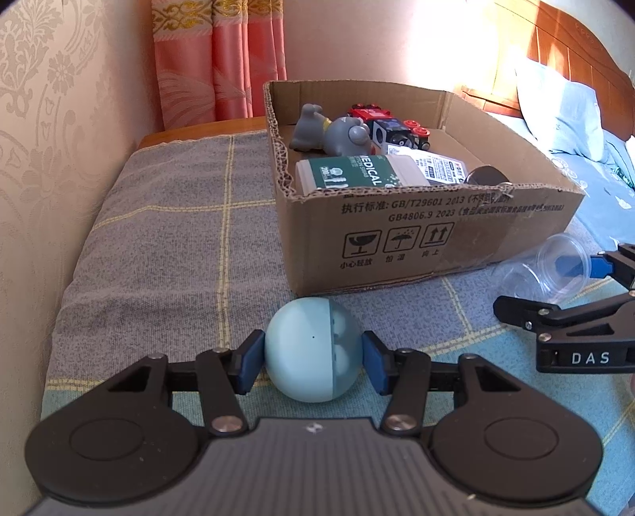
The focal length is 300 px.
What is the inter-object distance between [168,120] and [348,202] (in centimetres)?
46.1

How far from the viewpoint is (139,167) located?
0.929ft

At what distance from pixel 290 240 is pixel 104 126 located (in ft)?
0.988

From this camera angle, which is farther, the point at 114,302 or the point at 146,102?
the point at 146,102

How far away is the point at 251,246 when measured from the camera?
0.214 m

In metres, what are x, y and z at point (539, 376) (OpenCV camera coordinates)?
(0.155, 0.076, 0.148)

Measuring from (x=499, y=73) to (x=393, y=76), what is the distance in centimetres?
42.6

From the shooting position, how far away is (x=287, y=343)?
0.131m

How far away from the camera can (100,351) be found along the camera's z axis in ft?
0.482

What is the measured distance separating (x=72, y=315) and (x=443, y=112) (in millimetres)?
475

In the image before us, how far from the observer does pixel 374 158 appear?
0.190 metres

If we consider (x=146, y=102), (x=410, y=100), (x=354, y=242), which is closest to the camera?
(x=354, y=242)

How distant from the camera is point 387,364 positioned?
0.103m

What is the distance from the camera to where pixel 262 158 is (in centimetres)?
29.4

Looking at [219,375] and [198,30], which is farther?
[198,30]

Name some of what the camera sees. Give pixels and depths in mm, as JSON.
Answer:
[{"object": "green-labelled white bottle", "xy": [353, 175], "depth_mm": 178}, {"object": "round pale-blue plastic case", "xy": [312, 349], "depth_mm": 129}, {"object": "open brown cardboard box", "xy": [397, 246], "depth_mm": 164}, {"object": "grey checked blanket", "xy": [167, 238], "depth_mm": 208}]

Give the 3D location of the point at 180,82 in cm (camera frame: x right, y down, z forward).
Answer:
(-21.5, -29.7, 37.5)

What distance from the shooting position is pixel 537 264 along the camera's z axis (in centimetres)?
16.2
